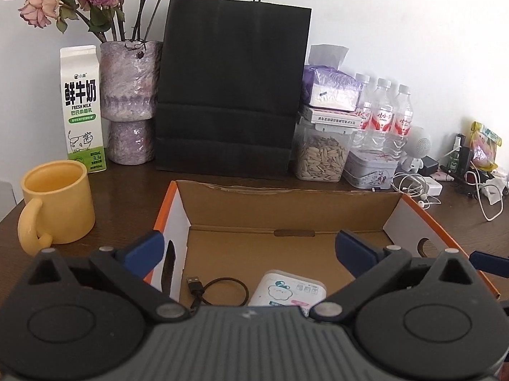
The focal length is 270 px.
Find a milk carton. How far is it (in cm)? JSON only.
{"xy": [81, 109], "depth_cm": 39.1}
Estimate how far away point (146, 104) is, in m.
0.459
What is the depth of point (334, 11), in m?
0.506
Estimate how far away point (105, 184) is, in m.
0.419
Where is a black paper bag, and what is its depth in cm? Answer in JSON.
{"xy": [230, 88], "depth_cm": 45.6}
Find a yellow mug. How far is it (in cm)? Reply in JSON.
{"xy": [59, 203], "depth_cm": 24.9}
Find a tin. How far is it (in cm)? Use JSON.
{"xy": [370, 167], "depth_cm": 50.7}
